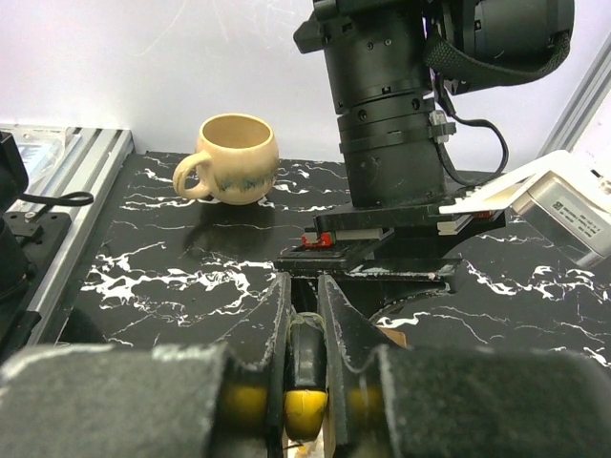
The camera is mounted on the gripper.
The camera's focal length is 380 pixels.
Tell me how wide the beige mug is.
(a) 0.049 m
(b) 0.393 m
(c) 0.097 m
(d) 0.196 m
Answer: c
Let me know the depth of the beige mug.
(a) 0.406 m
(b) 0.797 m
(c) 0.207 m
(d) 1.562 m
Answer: a
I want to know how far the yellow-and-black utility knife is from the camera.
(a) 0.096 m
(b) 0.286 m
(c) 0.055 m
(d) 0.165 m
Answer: a
